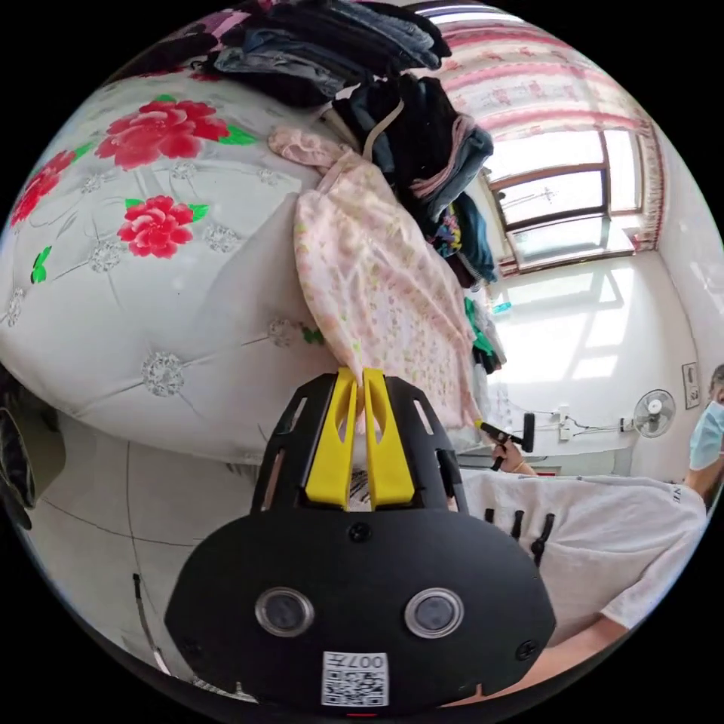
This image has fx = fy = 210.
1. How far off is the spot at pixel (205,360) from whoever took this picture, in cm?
Around 13.8 cm
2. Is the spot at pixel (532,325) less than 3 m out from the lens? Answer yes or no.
Yes
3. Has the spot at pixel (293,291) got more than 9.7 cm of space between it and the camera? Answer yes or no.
Yes
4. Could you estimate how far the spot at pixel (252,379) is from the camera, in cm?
Around 16.7 cm
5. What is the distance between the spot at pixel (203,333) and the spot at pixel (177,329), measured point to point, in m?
Around 0.022 m
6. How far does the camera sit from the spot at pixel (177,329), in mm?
Around 122 mm
